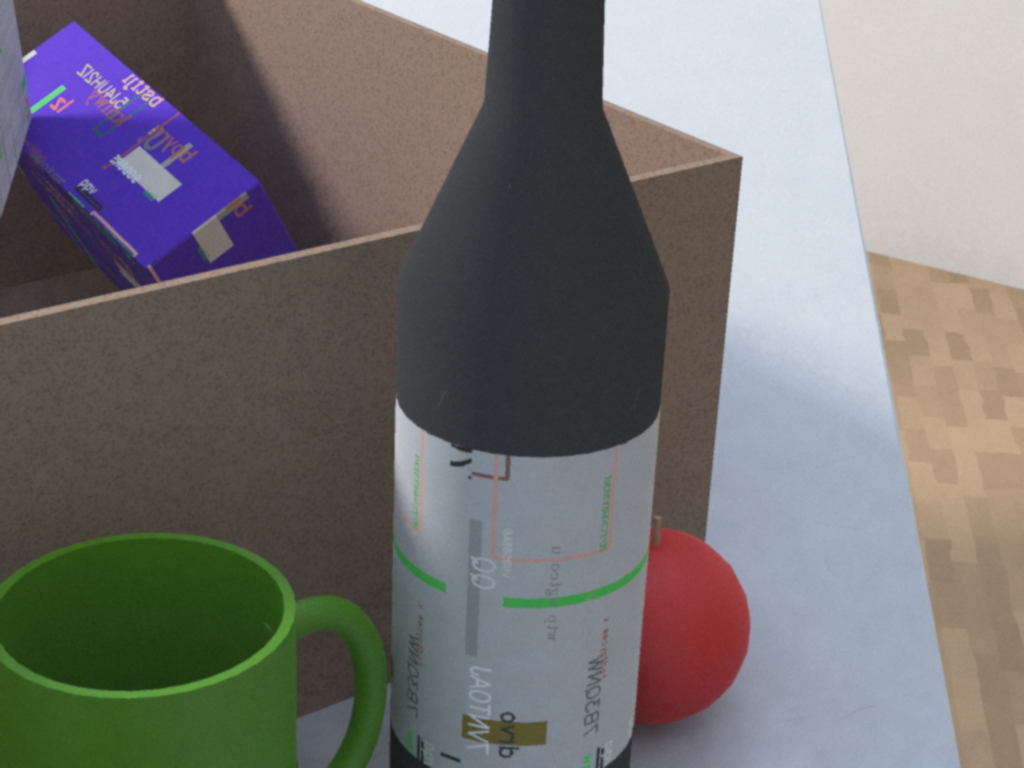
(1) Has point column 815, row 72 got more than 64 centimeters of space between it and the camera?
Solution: Yes.
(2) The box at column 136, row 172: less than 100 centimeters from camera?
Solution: Yes.
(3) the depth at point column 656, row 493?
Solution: About 74.0 centimeters.
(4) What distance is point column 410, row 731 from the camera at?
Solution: About 58.3 centimeters.
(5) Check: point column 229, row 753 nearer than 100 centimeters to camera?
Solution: Yes.
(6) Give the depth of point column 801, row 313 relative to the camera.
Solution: About 100.7 centimeters.
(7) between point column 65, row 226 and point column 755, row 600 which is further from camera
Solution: Point column 65, row 226.
